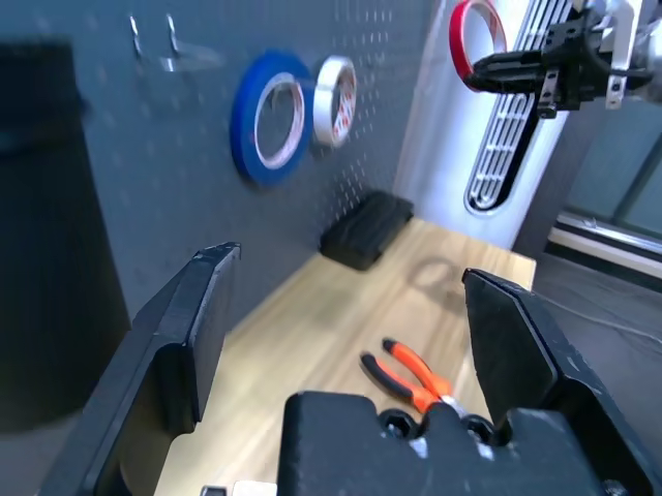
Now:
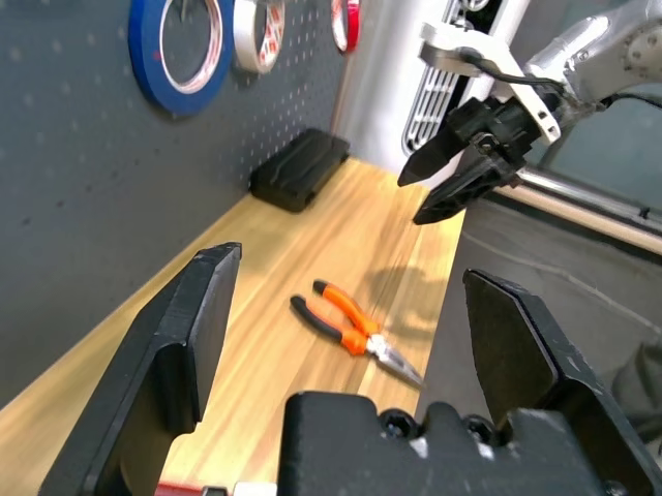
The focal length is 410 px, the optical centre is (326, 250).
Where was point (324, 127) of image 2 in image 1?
[388, 189]
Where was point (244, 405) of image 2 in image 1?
hidden
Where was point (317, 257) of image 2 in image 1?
[385, 316]
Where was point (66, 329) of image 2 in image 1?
hidden
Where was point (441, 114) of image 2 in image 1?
[503, 172]
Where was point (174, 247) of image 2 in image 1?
[252, 304]
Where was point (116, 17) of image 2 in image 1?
[222, 110]
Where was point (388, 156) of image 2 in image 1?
[451, 214]
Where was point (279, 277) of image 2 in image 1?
[349, 334]
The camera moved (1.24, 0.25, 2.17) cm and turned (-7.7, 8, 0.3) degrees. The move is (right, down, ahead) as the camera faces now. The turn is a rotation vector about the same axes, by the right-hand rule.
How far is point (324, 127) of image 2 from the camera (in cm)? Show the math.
Same point in image 1: (388, 189)
Lens distortion: small
Without the rotation = (388, 189) rotated by (7.7, -8, -0.3) degrees = (331, 132)
Shift in x = 331 - 324 = 7 px, too small to triangulate
Depth ≈ 79.5 cm
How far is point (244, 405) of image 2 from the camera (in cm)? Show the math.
Same point in image 1: hidden, so can't triangulate
Depth ≈ 34.8 cm
